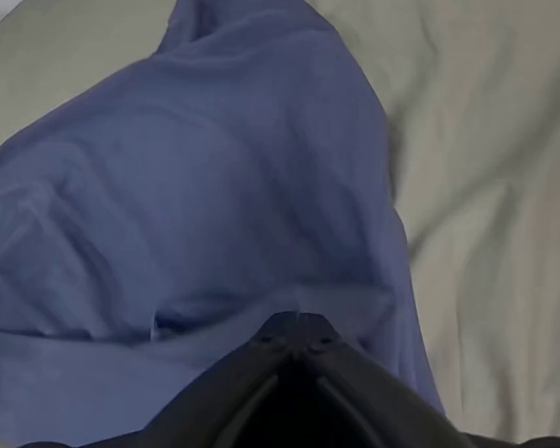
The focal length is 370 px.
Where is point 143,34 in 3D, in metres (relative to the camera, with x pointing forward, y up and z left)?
(0.409, 0.233, 0.177)

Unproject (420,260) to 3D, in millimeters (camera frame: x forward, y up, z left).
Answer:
(208, -23, -81)

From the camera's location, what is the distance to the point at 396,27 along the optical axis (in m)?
0.27

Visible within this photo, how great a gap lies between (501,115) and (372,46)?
0.12 meters

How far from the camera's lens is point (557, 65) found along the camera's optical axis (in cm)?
20.6

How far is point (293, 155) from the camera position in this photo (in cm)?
22.4

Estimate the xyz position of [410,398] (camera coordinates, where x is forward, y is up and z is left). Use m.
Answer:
(0.068, -0.036, -0.026)

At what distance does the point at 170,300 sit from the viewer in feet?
0.76

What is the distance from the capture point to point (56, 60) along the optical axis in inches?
19.52

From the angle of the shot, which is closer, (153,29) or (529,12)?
(529,12)

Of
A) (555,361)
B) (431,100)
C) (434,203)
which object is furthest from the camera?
(431,100)

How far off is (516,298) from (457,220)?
2.31 inches

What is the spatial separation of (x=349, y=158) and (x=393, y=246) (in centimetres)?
5.7

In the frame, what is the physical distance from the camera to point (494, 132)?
0.698 feet

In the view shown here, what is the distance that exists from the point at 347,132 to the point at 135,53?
12.56 inches

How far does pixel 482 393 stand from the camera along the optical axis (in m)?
0.17

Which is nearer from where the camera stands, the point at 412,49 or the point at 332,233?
the point at 332,233

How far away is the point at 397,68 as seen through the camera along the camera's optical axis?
10.08 inches

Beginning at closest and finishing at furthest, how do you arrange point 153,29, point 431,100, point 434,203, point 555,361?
point 555,361, point 434,203, point 431,100, point 153,29

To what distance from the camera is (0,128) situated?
49.2 centimetres

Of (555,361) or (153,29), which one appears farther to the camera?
(153,29)

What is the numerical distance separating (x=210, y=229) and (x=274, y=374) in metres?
0.16
